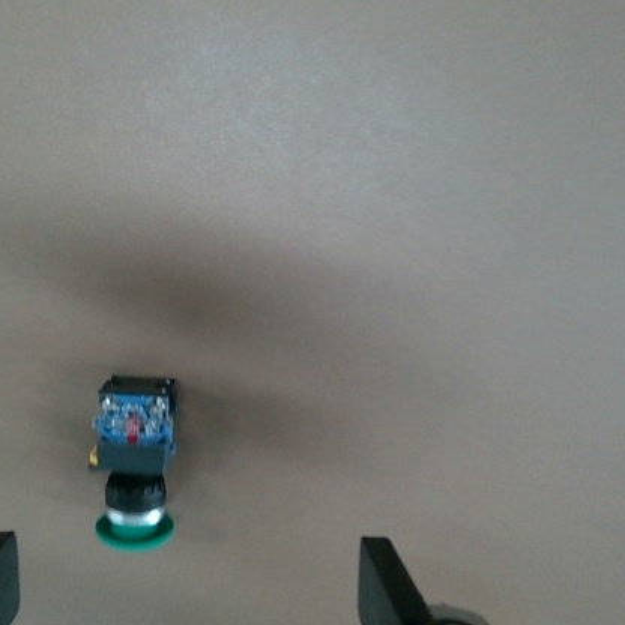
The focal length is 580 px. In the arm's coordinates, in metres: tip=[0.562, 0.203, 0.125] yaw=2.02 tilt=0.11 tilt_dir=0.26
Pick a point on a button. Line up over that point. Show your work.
Button: at (134, 472)
Where the gripper would land: (213, 401)
Error right in the picture ≈ -0.036 m
Error up in the picture ≈ -0.024 m
Picture right, in the arm's axes = (cos(yaw), sin(yaw)) = (cos(2.02), sin(2.02)) = (-0.434, 0.901)
Picture up, in the arm's axes = (-sin(yaw), cos(yaw)) = (-0.901, -0.434)
Move = error right · picture right + error up · picture up = -0.036 · (-0.434, 0.901) + (-0.024) · (-0.901, -0.434) = (0.037, -0.022) m
Goal = tip + move = (0.562, 0.203) + (0.037, -0.022) = (0.599, 0.181) m
Length of the move = √(0.037² + (-0.022)²) = 0.043 m
Lined up already (within 0.02 m)? 0.043 ≥ 0.02, so no
